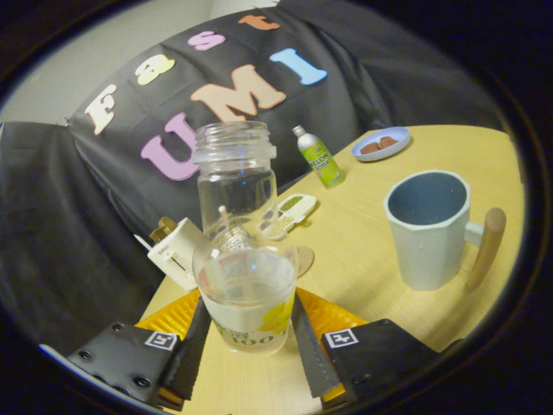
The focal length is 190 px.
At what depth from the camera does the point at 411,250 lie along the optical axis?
0.125 m

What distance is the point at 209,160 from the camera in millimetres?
81

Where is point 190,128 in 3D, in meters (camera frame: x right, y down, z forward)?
(-0.368, -0.410, 0.711)

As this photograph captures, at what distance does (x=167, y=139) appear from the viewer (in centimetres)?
70.8

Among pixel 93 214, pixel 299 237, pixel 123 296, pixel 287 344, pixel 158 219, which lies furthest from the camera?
pixel 158 219

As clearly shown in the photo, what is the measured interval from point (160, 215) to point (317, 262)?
0.830 m

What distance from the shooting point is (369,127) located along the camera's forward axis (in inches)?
30.51

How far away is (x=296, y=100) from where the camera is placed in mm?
722

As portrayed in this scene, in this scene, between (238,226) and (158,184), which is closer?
(238,226)

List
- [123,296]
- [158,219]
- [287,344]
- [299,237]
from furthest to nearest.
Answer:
1. [158,219]
2. [123,296]
3. [299,237]
4. [287,344]

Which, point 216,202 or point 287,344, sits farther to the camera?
point 287,344

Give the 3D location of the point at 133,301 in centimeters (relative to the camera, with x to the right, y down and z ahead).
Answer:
(-53.6, 41.4, 48.0)

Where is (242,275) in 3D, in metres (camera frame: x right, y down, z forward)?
(-0.016, 0.038, 0.086)

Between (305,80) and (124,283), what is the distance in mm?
1280

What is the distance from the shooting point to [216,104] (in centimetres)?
69.0

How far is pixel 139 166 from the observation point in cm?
72.0

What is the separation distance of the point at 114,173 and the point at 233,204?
1.042 meters

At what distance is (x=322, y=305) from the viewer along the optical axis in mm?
108

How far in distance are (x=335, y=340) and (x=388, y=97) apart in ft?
3.749

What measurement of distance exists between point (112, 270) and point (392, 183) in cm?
95.3

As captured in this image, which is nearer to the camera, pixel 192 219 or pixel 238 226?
pixel 238 226

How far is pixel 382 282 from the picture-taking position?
18.2 centimetres

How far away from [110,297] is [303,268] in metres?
0.690
